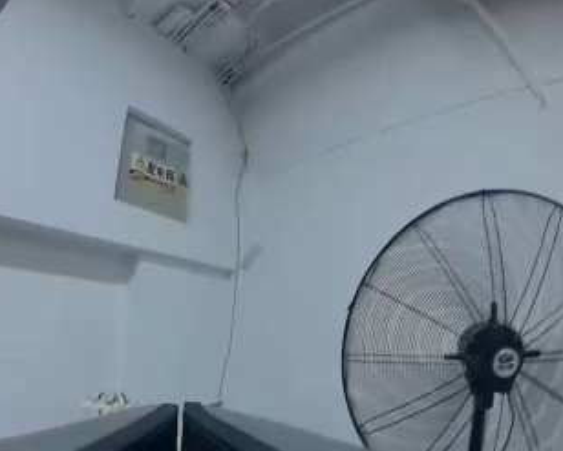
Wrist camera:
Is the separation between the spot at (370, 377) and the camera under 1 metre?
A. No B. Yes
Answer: B
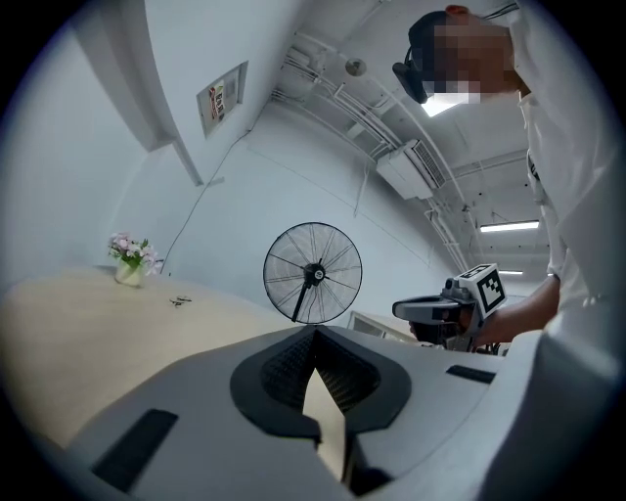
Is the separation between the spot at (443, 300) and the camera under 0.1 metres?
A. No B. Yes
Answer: A
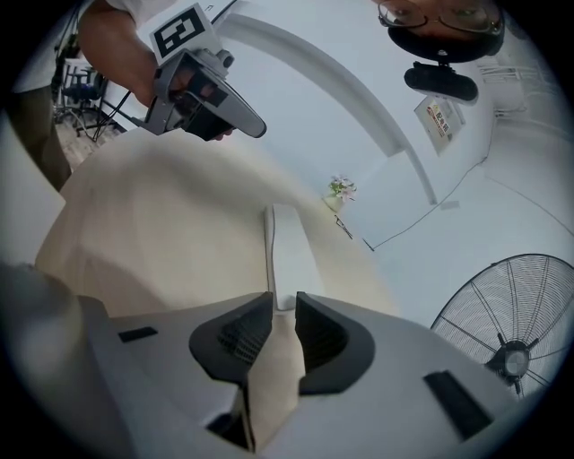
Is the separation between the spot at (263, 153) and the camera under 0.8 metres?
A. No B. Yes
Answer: B
